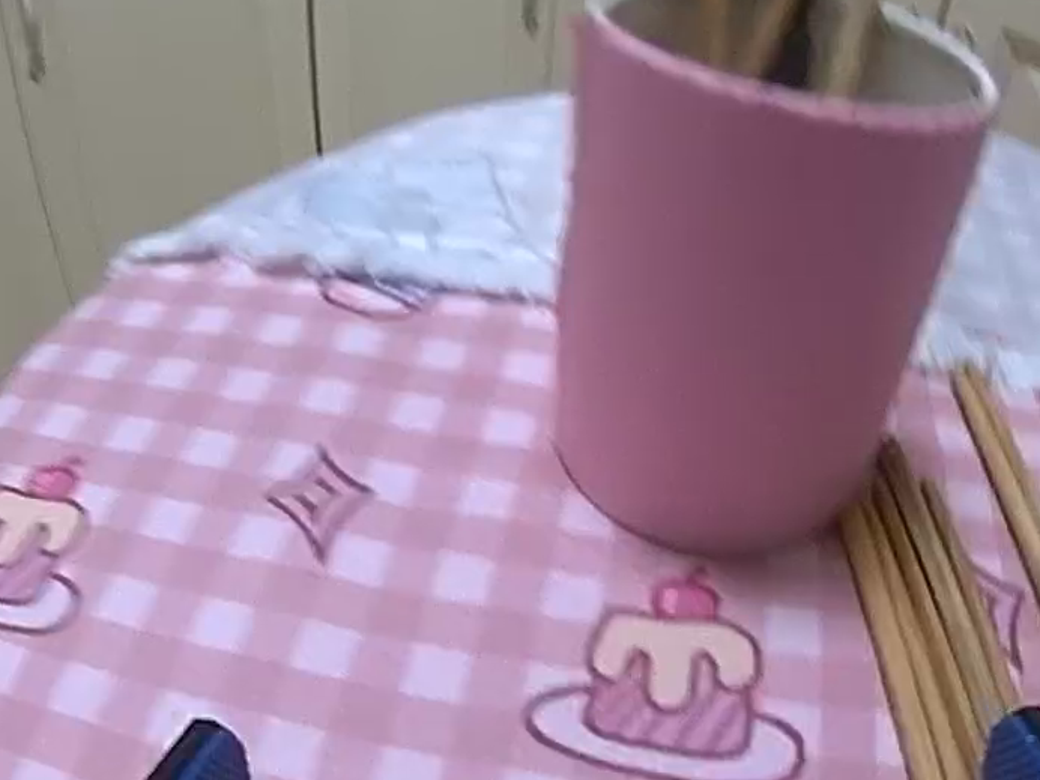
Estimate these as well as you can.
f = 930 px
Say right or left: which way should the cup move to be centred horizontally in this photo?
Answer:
left
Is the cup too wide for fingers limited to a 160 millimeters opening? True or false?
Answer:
false
